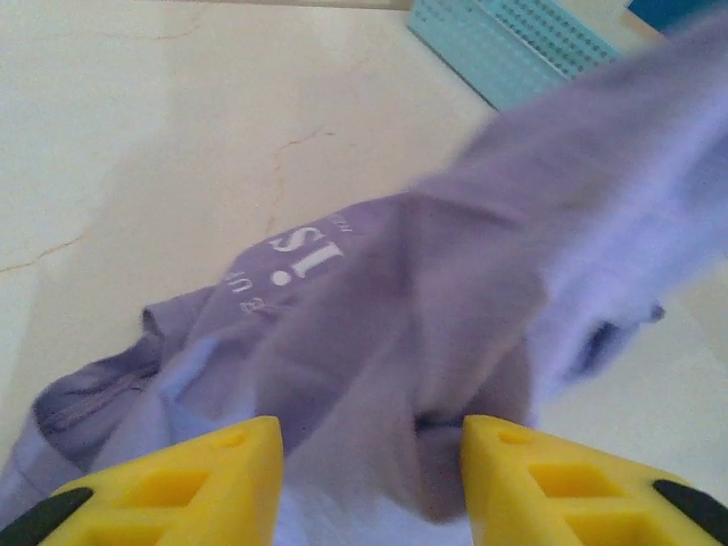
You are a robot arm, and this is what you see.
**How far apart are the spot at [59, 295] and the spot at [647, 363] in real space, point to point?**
About 0.447 m apart.

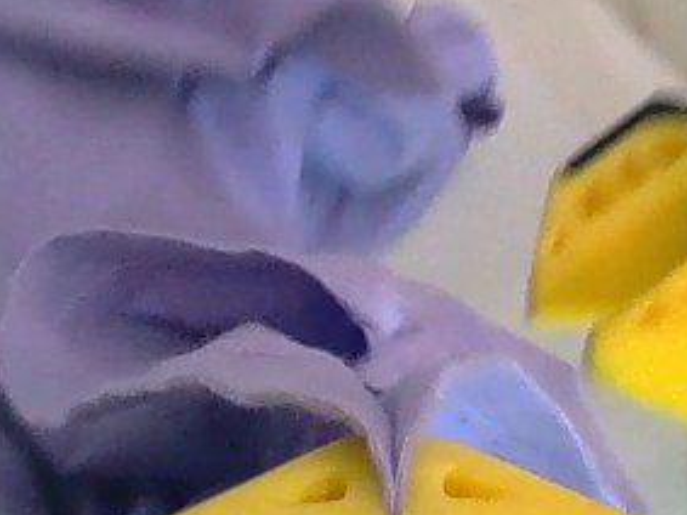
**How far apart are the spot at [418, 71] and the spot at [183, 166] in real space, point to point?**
About 0.091 m apart.

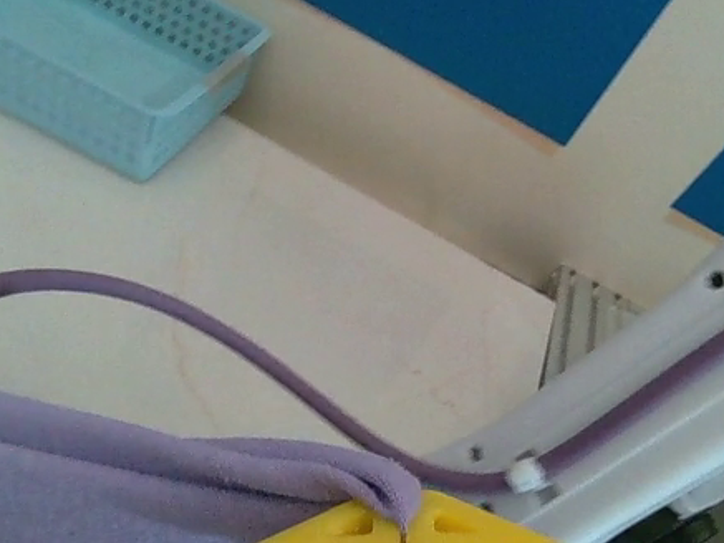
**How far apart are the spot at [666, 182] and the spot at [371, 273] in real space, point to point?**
About 0.306 m apart.

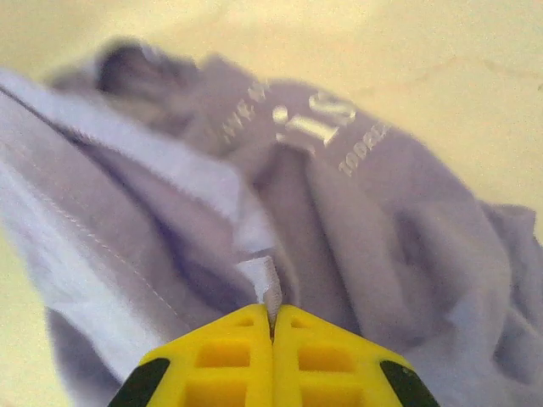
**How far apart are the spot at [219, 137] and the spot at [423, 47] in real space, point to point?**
About 0.183 m apart.

